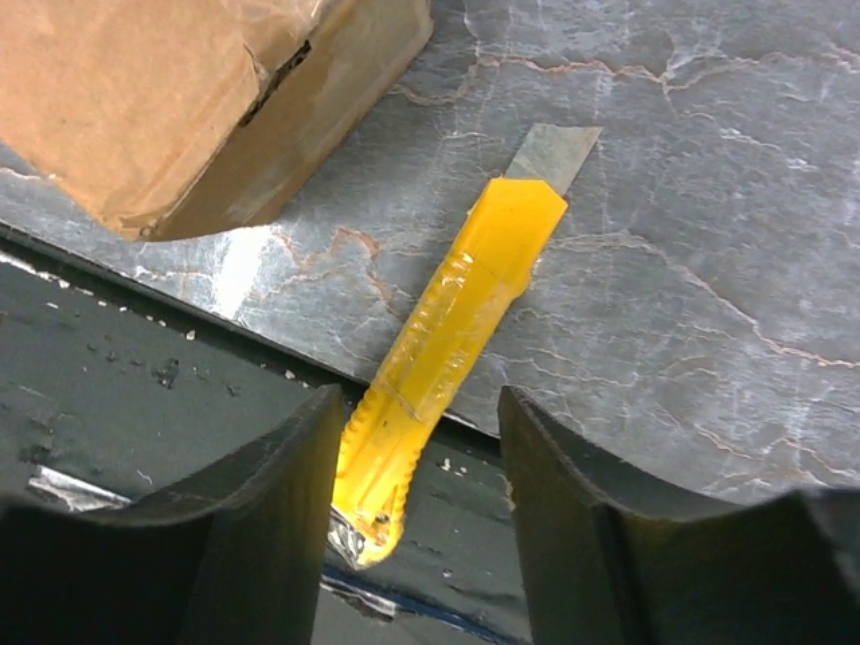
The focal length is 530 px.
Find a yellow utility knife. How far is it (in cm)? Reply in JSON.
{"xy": [485, 272], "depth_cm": 14.6}
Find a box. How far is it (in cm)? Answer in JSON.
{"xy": [180, 117], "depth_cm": 7.8}
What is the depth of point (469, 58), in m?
0.14
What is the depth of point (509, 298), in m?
0.15
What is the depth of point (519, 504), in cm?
12.4
